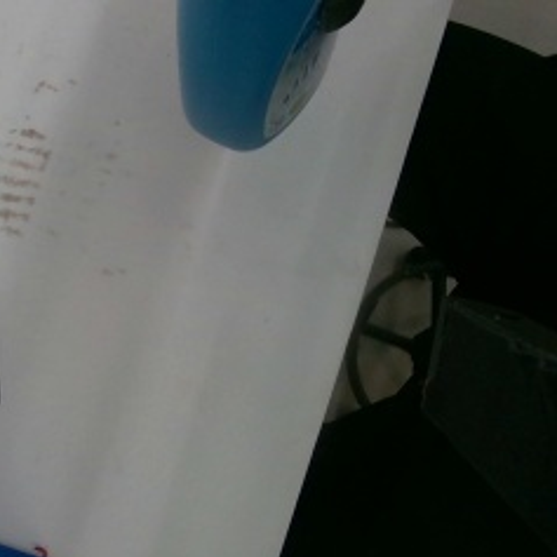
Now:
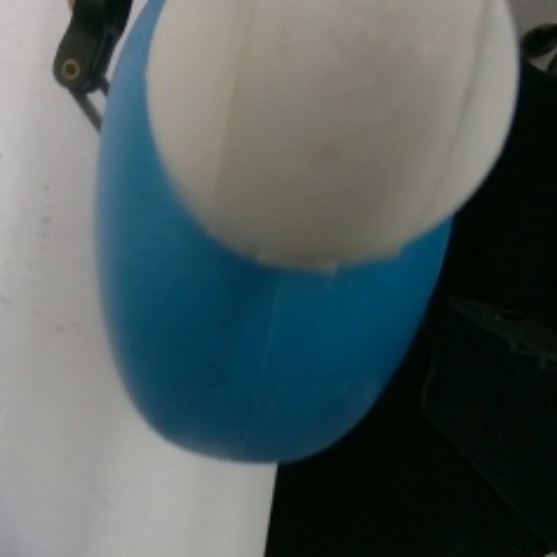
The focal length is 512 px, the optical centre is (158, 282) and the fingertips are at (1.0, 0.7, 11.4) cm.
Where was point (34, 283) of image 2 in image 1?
[86, 219]
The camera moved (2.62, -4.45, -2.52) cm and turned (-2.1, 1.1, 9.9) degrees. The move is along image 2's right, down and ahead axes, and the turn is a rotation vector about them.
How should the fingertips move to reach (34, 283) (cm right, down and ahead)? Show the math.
Match in image 1: (86, 219)
Lens distortion: small
Without the rotation = (86, 219) rotated by (2.1, -1.1, -9.9) degrees = (64, 214)
Parallax in y = 214 - 283 = -69 px
Pixels from centre = 214 - 282 = -68 px
Depth = (focal length · move down - pixels from centre · move ahead) / parallax = (512 · (-4.45) - (-68) · (-2.52)) / (-69) = (-2278.4 - 171.36) / (-69) = -2449.76 / (-69) = 35.5 cm
Right of the camera = (x - centre x) · depth / focal length = (34 - 158) · 35.5 / 512 = -8.6 cm
Down from the camera = (y - centre y) · depth / focal length = (283 - 282) · 35.5 / 512 = 0.1 cm
Offset = (right, down, depth) - fingertips = (-8.6, 0.1, 35.5) - (1.0, 0.7, 11.4) = (-9.6, -0.6, 24.1) cm
If I closed now, would that point be between the fingertips? no
